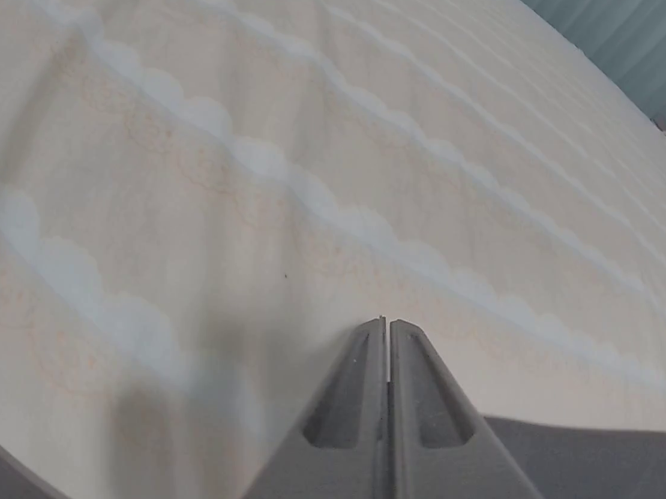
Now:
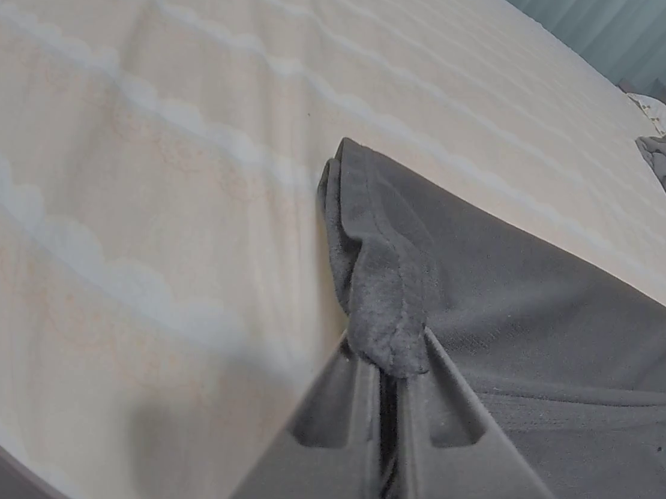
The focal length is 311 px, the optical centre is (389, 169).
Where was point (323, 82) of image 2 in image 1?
[318, 186]
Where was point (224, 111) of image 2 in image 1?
[143, 268]
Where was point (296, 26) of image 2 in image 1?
[291, 75]
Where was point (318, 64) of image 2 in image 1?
[316, 149]
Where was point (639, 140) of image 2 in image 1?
out of view
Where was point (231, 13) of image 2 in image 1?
[194, 55]
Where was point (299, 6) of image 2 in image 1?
[302, 40]
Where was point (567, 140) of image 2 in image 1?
[624, 222]
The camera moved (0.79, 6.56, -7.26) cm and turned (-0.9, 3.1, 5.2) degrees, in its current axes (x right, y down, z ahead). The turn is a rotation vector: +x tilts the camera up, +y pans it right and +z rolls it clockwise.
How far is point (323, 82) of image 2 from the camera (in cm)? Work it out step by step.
Same point in image 1: (318, 186)
Lens distortion: small
Corrected for the turn = (318, 186) rotated by (0.9, -3.1, -5.2) degrees = (302, 189)
Shift in y = 189 - 82 = 107 px
Pixels from centre = 189 - 169 = 20 px
Depth = (focal length * move down - pixels from centre * move ahead) / shift = (311 * 6.56 - 20 * (-7.26)) / 107 = (2040.16 - (-145.2)) / 107 = 2185.36 / 107 = 20.4 cm
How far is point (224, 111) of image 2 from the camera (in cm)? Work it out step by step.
Same point in image 1: (143, 268)
Lens distortion: too large to triangulate
Depth ~ 14.6 cm
